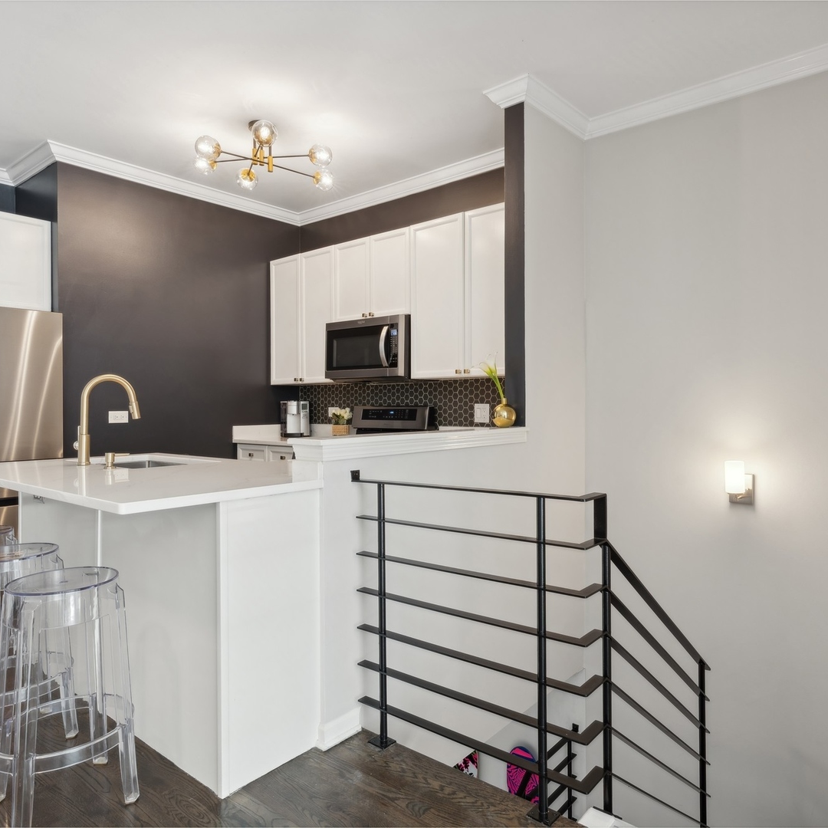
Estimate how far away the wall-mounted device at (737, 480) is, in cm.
306.2
